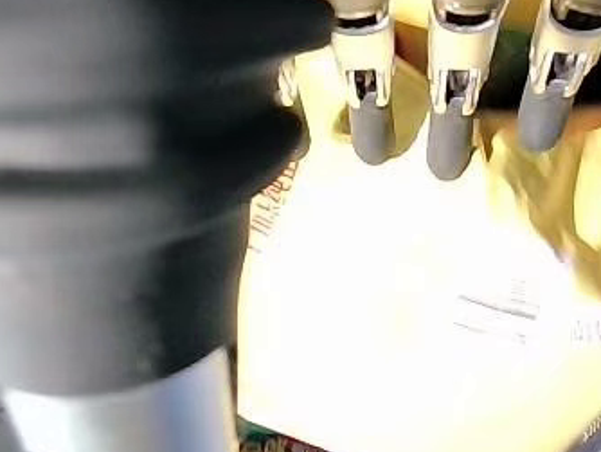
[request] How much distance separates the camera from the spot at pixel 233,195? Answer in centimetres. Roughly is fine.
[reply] Depth: 6 cm.
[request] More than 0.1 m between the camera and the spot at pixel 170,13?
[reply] No.
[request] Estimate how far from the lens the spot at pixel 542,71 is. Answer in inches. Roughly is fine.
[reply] Depth: 6 in.
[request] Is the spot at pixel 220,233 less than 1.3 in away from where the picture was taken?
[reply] No.
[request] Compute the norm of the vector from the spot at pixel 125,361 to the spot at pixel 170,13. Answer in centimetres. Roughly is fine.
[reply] About 4 cm.
